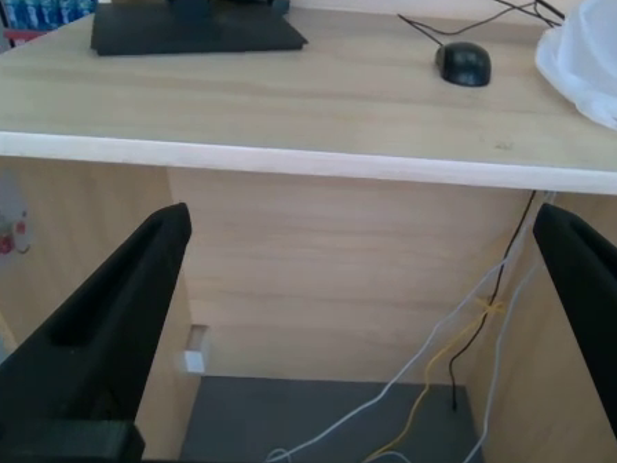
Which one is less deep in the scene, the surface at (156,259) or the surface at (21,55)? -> The surface at (156,259).
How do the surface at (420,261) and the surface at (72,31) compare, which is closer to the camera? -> The surface at (72,31).
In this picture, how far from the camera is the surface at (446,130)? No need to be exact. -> Around 14 inches.
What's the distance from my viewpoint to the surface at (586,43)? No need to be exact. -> Around 16 inches.
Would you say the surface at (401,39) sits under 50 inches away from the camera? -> Yes.
